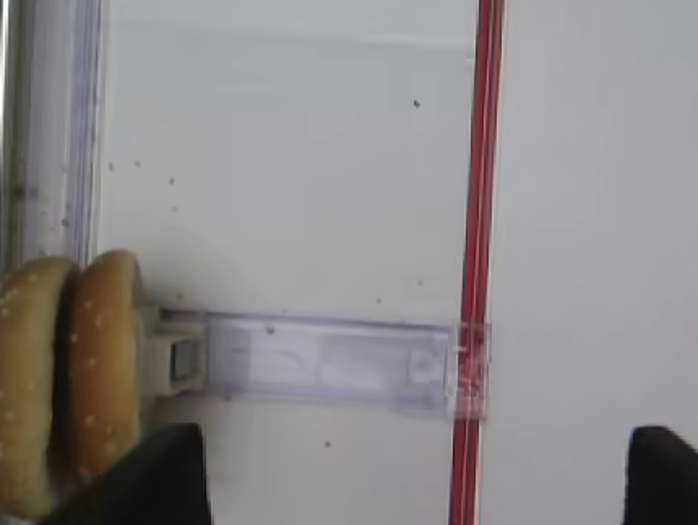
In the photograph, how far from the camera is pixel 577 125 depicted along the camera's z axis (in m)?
0.316

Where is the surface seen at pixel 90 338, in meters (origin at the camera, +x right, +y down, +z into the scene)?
(-0.079, 0.024, 0.254)

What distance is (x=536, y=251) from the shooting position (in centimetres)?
31.8

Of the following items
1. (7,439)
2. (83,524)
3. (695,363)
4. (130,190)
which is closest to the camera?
(83,524)

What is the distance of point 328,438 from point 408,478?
0.120ft

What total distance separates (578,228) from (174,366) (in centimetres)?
16.6

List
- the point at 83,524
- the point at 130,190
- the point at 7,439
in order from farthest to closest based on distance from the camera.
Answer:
1. the point at 130,190
2. the point at 7,439
3. the point at 83,524

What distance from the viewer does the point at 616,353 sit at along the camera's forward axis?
0.314 meters

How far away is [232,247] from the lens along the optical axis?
330mm

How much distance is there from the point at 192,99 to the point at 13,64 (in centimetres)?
7.3

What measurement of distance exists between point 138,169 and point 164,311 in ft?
0.193

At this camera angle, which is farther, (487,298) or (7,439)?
(487,298)

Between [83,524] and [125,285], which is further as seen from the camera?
[125,285]

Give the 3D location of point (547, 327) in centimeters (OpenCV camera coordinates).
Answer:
(8.1, 2.7, 31.7)

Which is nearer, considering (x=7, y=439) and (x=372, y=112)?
(x=7, y=439)

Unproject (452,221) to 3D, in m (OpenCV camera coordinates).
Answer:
(0.042, -0.017, 0.321)

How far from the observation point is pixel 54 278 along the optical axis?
26.3 cm

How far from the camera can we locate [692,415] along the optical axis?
311 mm

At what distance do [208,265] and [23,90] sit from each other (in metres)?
0.103

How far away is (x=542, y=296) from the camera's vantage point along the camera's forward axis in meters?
0.317

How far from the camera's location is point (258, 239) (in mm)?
329

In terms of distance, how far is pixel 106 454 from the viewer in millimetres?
252

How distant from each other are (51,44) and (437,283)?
0.607 ft
